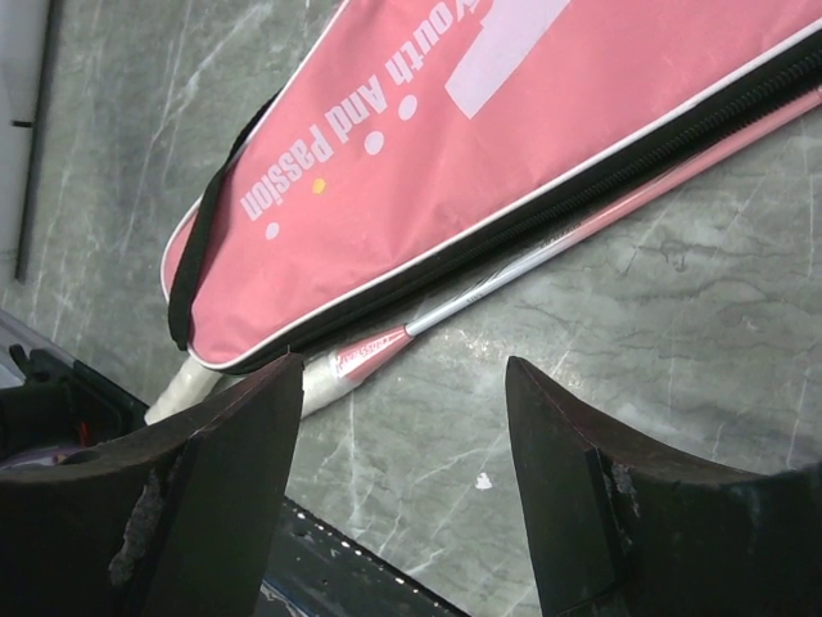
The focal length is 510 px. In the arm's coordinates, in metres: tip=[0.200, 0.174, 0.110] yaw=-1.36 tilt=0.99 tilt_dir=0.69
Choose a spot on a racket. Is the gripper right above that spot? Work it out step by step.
Racket: at (514, 273)
Where the gripper would land: (539, 340)
Gap right in the image ≈ -0.007 m
Gap up in the image ≈ 0.030 m
Image right, in the arm's axes = (cos(yaw), sin(yaw)) = (cos(-1.36), sin(-1.36)) = (0.209, -0.978)
Image up, in the arm's axes = (-sin(yaw), cos(yaw)) = (0.978, 0.209)
Move = gap right × image right + gap up × image up = -0.007 × (0.209, -0.978) + 0.030 × (0.978, 0.209) = (0.028, 0.013) m
Target = tip + move = (0.200, 0.174) + (0.028, 0.013) = (0.228, 0.187) m
Length of the move = √(0.028² + 0.013²) = 0.031 m
Lined up (within 0.02 m)? 0.031 ≥ 0.02, so no
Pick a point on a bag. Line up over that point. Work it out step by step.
Bag: at (514, 142)
Where the gripper would land: (539, 340)
Gap right in the image ≈ 0.004 m
Gap up in the image ≈ 0.081 m
Image right, in the arm's axes = (cos(yaw), sin(yaw)) = (cos(-1.36), sin(-1.36)) = (0.209, -0.978)
Image up, in the arm's axes = (-sin(yaw), cos(yaw)) = (0.978, 0.209)
Move = gap right × image right + gap up × image up = 0.004 × (0.209, -0.978) + 0.081 × (0.978, 0.209) = (0.080, 0.013) m
Target = tip + move = (0.200, 0.174) + (0.080, 0.013) = (0.280, 0.187) m
Length of the move = √(0.080² + 0.013²) = 0.081 m
Already lined up (within 0.02 m)? 0.081 ≥ 0.02, so no
